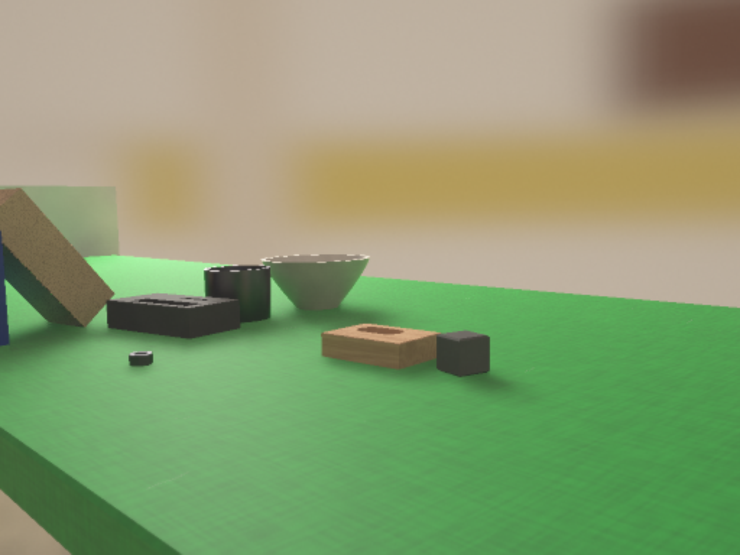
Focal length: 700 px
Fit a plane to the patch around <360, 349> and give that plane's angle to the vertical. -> 0 deg
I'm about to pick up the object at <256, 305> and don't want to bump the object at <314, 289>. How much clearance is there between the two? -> 0.7 cm
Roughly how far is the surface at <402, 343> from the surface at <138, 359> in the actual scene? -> 16.0 cm
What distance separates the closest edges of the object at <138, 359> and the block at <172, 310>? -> 7.4 cm
